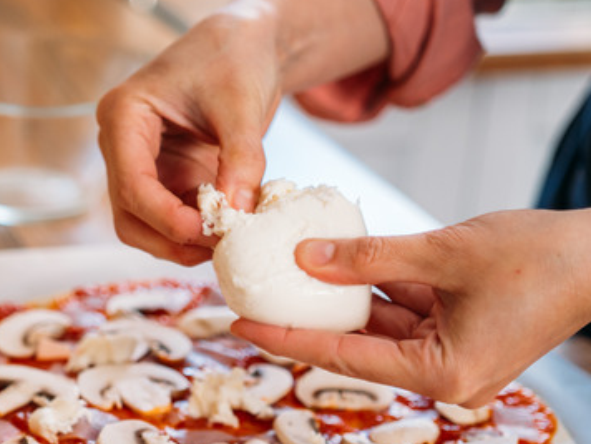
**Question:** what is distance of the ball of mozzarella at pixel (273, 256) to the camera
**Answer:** 70.2 centimetres

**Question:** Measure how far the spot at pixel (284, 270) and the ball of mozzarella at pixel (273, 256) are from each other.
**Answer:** 0.7 centimetres

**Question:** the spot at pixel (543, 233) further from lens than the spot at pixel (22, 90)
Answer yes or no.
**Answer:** No

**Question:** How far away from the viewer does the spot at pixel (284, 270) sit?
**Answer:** 70.0 centimetres

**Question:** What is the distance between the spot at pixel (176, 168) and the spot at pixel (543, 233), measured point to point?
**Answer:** 19.6 centimetres

